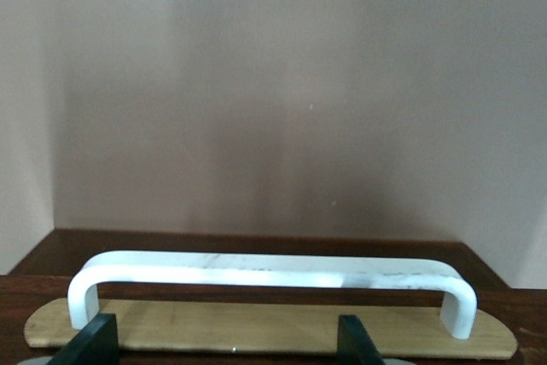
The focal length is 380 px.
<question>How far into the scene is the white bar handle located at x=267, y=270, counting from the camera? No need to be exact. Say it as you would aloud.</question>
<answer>six inches</answer>
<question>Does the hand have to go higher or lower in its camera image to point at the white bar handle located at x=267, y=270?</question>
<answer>up</answer>
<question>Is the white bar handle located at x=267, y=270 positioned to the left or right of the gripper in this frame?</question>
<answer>right</answer>
